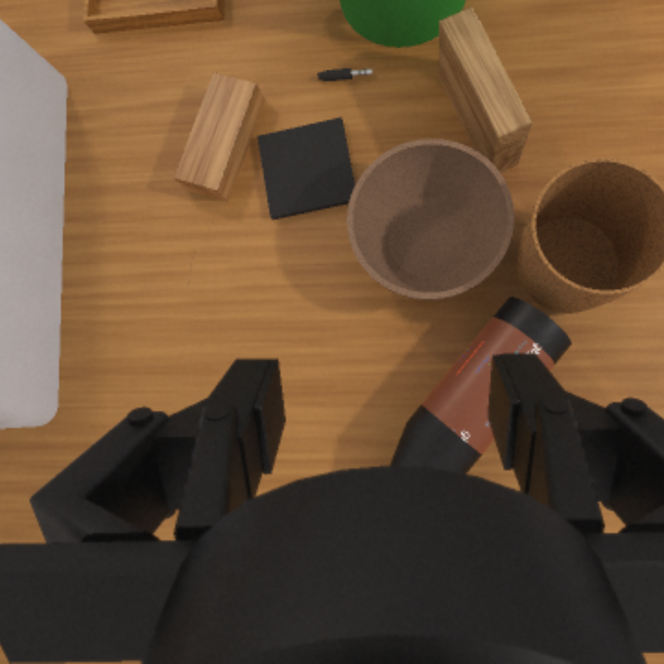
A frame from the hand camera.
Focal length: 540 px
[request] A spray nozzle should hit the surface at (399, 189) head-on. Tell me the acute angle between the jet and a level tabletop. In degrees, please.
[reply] About 34 degrees.
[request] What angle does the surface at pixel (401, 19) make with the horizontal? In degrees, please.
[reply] About 90 degrees.
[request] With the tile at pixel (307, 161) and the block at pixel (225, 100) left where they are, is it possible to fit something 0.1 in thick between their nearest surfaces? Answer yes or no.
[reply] Yes.
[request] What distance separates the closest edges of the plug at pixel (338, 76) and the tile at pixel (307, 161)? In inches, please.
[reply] About 1.1 in.
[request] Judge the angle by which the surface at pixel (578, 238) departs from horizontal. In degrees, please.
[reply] About 0 degrees.
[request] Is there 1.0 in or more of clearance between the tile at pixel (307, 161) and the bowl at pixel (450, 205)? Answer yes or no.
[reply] No.
